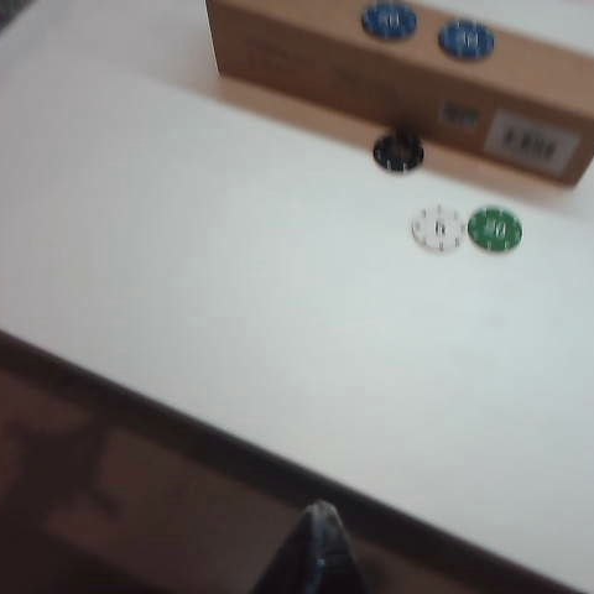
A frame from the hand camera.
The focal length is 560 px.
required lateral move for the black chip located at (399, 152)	Right
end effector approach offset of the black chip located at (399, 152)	36 centimeters
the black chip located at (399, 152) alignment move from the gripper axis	Right: 2 centimeters and down: 5 centimeters
